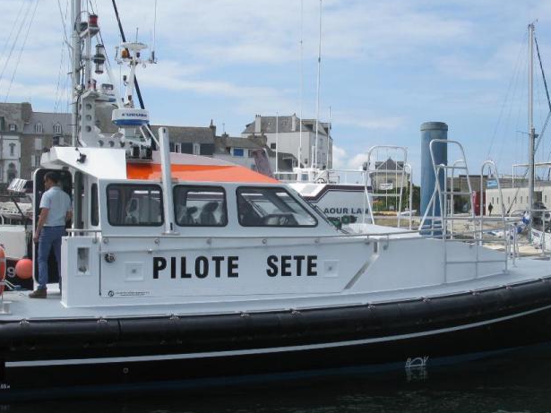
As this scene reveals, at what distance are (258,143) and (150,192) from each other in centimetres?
4508

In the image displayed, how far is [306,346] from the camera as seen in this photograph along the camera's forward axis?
6.64m

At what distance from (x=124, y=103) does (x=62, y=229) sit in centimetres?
155

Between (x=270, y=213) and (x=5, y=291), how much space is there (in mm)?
3020

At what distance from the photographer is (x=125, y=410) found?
620cm

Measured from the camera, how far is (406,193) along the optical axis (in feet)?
61.4

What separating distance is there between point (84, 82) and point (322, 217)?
3.66m

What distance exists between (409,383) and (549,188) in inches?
1401

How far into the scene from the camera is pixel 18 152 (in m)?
51.2

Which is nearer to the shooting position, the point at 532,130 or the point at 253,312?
the point at 253,312

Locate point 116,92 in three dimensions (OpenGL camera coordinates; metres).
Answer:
(-1.69, 1.21, -7.78)

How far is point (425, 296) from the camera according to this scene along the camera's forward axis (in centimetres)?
708

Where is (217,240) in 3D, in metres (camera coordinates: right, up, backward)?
(-0.53, -0.31, -6.61)

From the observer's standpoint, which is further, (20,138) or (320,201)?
(20,138)

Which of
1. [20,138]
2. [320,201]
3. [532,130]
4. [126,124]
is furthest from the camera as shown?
[20,138]

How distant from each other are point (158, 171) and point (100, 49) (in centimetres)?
246

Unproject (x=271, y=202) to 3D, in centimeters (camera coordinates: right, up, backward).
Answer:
(-4, 4, -690)

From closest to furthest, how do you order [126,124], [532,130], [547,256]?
[126,124]
[547,256]
[532,130]

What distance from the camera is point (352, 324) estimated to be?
6632 mm

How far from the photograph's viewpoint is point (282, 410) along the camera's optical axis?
20.9 ft

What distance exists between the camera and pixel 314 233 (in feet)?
22.7

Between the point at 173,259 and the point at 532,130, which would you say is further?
the point at 532,130

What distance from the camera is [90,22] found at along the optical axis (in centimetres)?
852
